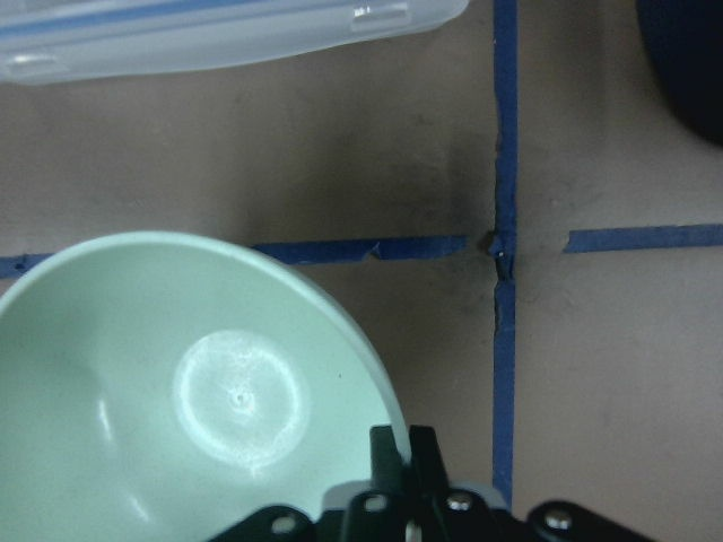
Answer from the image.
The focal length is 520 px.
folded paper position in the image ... Can't see any folded paper.
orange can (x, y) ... No orange can visible.
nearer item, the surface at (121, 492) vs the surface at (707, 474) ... surface at (121, 492)
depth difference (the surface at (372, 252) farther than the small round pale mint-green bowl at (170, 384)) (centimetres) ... 3.3
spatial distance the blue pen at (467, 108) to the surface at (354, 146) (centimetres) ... Not in this picture.
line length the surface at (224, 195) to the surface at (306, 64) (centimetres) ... 6.5
